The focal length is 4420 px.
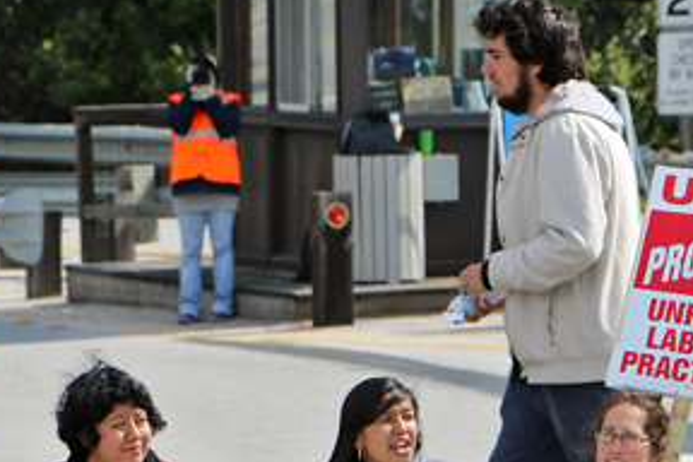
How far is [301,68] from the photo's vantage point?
30350 millimetres

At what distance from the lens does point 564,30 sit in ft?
42.3

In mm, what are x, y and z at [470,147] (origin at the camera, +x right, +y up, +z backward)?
(821, 550, -29275)

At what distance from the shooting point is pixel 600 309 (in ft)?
42.4

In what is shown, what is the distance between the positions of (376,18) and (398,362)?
194 inches

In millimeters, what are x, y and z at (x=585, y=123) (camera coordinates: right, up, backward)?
(697, 312, -12853)

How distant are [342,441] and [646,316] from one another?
100 centimetres

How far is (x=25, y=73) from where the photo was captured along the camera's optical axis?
5550 centimetres

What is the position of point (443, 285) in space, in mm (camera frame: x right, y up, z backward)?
(631, -351, -28634)

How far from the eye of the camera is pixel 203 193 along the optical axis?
27487mm

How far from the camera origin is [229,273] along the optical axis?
2817cm

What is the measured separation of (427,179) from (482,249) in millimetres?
973

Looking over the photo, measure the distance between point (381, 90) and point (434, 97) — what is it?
37cm

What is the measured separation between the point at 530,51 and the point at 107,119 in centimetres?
1938

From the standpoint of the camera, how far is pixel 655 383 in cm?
1225

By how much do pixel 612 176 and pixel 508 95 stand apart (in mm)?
416

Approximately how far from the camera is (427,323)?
27965mm

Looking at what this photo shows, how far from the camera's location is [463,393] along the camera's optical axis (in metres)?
23.1
